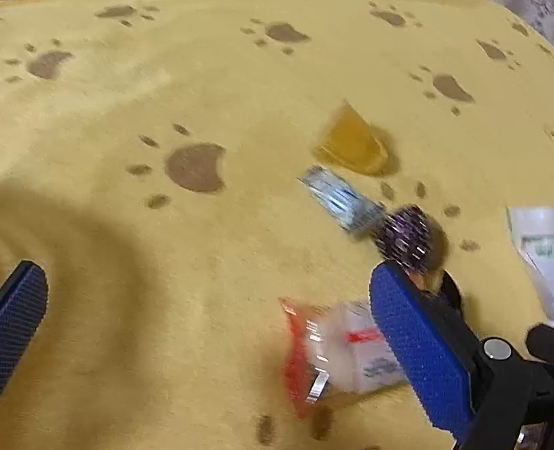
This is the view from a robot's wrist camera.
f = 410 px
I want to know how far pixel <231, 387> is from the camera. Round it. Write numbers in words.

Seventeen centimetres.

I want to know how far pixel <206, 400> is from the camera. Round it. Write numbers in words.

Seventeen centimetres.

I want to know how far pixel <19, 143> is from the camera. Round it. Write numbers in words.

Twenty-three centimetres.

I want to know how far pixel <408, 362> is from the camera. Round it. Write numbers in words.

Ten centimetres.

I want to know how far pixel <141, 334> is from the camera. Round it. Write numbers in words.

Eighteen centimetres.

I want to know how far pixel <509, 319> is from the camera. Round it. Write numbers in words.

Twenty-one centimetres.

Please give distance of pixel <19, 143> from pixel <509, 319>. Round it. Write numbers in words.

Thirty-three centimetres.

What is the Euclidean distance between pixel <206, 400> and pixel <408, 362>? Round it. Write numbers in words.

Ten centimetres.

